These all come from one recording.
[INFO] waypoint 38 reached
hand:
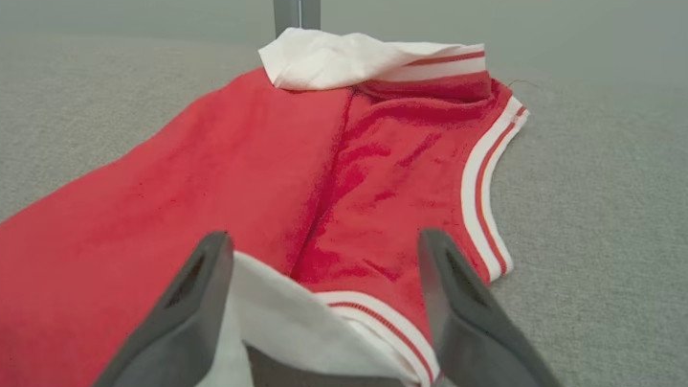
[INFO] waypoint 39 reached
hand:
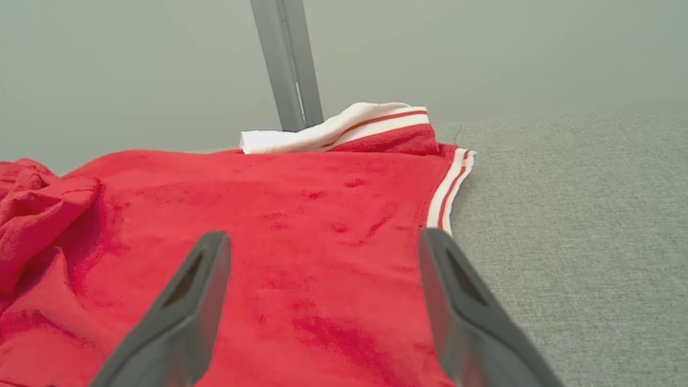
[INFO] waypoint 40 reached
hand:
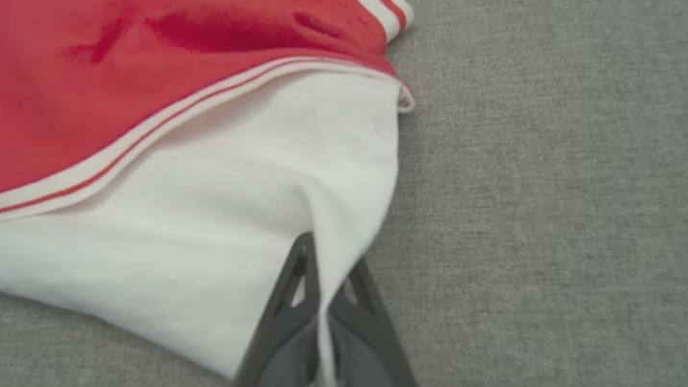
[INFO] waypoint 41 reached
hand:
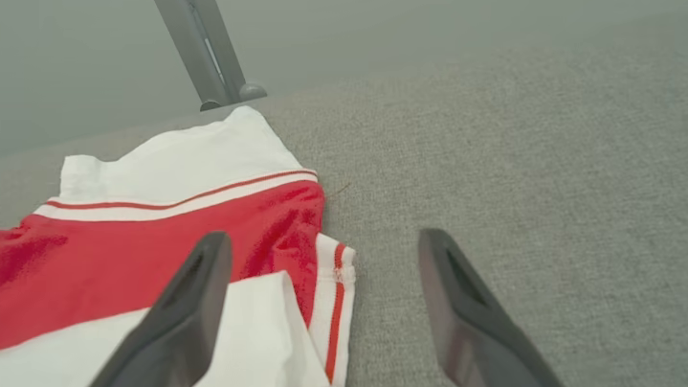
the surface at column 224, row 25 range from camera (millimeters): 559
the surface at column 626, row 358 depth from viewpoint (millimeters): 148
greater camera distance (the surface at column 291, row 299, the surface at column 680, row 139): surface at column 680, row 139
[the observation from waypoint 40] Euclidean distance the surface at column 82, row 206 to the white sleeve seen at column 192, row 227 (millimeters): 40
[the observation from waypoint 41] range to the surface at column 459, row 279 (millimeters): 91
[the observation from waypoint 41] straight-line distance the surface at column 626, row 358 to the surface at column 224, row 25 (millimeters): 535
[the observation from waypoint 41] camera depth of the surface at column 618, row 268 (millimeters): 172
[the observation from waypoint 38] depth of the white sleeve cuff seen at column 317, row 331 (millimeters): 154
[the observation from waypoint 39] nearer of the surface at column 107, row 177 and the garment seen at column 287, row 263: garment seen at column 287, row 263
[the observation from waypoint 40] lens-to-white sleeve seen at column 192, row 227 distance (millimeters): 130
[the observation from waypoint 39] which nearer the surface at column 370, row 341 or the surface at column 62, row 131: surface at column 370, row 341
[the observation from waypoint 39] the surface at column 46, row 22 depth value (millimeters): 649
